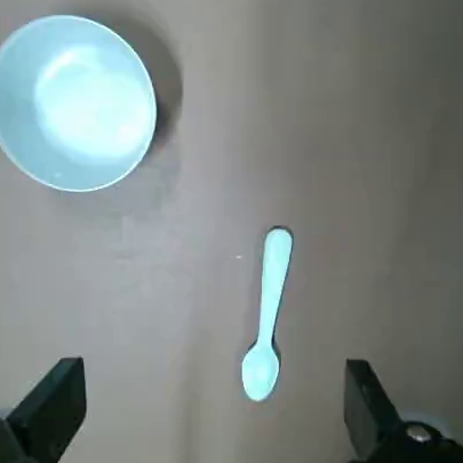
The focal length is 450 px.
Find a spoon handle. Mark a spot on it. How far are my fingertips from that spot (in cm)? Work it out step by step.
Where the fingertips would meet: pixel (217, 366), depth ≈ 15.6 cm
Spoon handle: pixel (278, 241), depth ≈ 37.3 cm
Forward = object depth − fingertip depth = 37.3 − 15.6 = 21.7 cm
Right of the fingertips ≈ 4.0 cm
Down from the fingertips ≈ -3.4 cm
Total distance = √(forward² + right² + down²) = √(21.7² + 4.0² + (-3.4)²) = 22.3 cm
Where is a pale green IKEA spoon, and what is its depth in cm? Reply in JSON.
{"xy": [260, 365], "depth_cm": 40.0}
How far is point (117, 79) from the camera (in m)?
0.343
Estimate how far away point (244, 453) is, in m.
0.427
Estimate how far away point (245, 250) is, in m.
0.380
